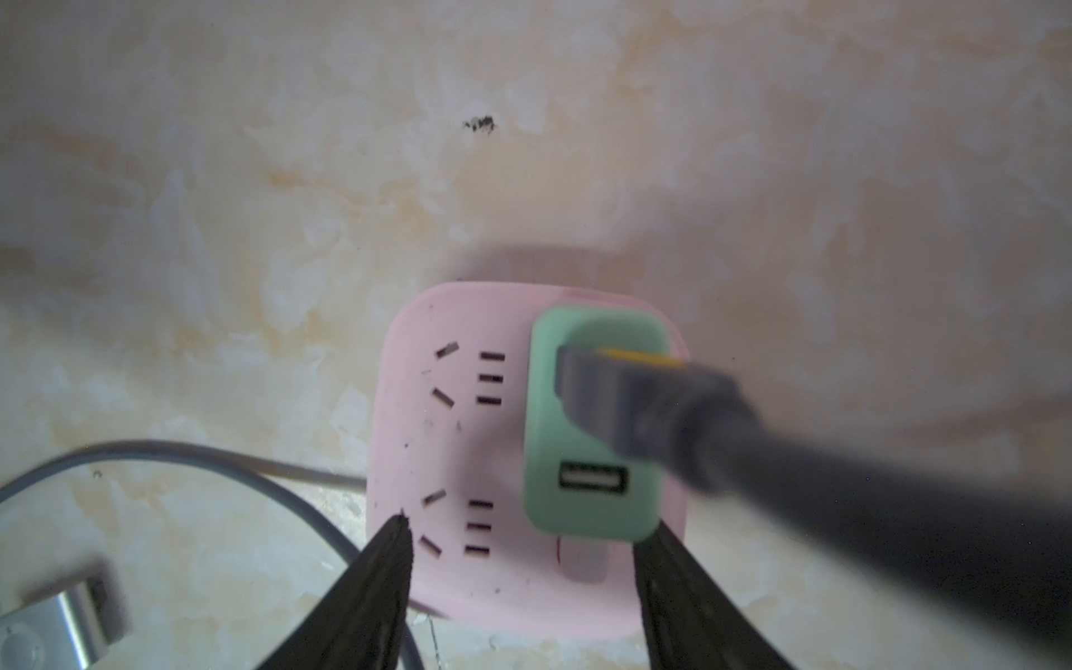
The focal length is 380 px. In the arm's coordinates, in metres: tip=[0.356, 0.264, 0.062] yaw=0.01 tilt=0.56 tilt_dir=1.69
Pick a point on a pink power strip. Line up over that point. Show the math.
Pink power strip: pixel (500, 575)
Where the gripper would land: (528, 511)
Gap right in the image ≈ -0.008 m
Gap up in the image ≈ -0.018 m
Image right, in the arm's axes = (cos(yaw), sin(yaw)) = (cos(0.01), sin(0.01)) = (1.000, 0.010)
Image up, in the arm's axes = (-sin(yaw), cos(yaw)) = (-0.010, 1.000)
Move = gap right × image right + gap up × image up = -0.008 × (1.000, 0.010) + (-0.018) × (-0.010, 1.000) = (-0.008, -0.018) m
Target = tip + move = (0.356, 0.264) + (-0.008, -0.018) = (0.348, 0.246) m
Distance to move = √((-0.008)² + (-0.018)²) = 0.01970 m
Lined up before moving (within 0.02 m)? 0.01970 < 0.02, so yes
